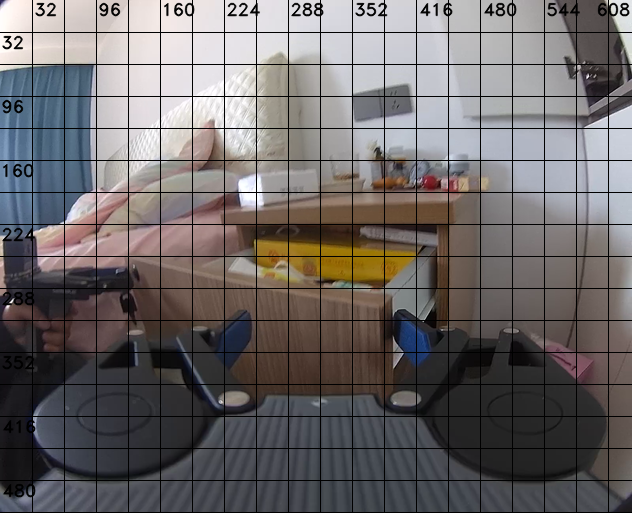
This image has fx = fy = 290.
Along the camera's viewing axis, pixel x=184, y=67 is 113.2 centimeters out.
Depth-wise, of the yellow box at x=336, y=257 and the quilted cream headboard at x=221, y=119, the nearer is the yellow box.
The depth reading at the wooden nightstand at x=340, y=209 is 36.2 centimeters.
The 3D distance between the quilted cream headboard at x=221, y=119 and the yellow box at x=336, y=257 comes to 79.9 centimeters.
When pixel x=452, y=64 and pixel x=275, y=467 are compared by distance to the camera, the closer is pixel x=275, y=467.
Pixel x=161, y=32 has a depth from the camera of 120.0 centimeters.
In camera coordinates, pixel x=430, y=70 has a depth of 62.9 centimeters.
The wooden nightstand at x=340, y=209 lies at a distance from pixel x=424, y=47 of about 60.6 centimeters.
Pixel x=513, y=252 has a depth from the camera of 62.5 centimeters.
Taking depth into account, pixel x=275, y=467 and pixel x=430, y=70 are 82.7 centimeters apart.
